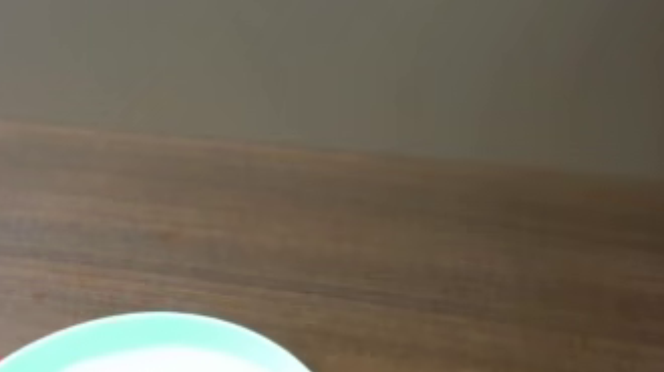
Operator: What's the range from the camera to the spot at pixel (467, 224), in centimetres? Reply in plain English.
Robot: Along the camera's viewing axis, the spot at pixel (467, 224) is 52.9cm out.
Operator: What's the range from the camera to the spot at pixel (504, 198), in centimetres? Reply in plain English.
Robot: Along the camera's viewing axis, the spot at pixel (504, 198) is 57.4cm out.
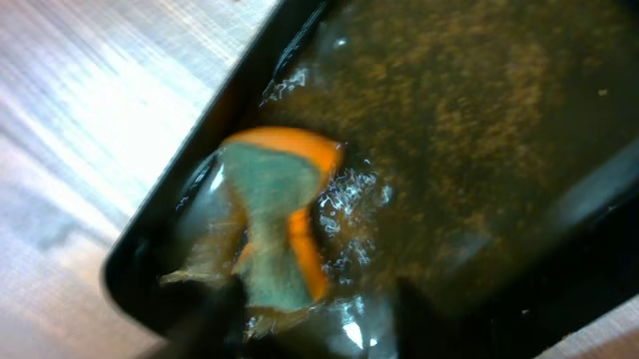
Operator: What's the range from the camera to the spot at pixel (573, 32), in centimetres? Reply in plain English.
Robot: Along the camera's viewing axis, the spot at pixel (573, 32) is 13.9cm out.
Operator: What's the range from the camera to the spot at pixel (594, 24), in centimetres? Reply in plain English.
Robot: Along the camera's viewing axis, the spot at pixel (594, 24) is 13.7cm out.
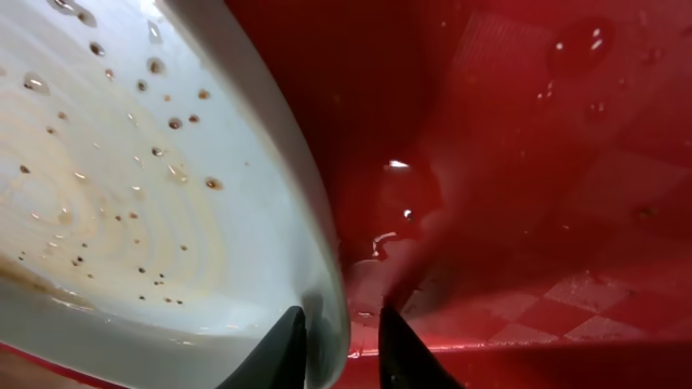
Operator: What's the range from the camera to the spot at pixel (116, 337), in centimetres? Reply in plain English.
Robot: Along the camera's viewing axis, the spot at pixel (116, 337) is 14.8cm out.
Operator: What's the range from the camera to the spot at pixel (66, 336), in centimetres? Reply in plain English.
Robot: Along the camera's viewing axis, the spot at pixel (66, 336) is 14.8cm out.
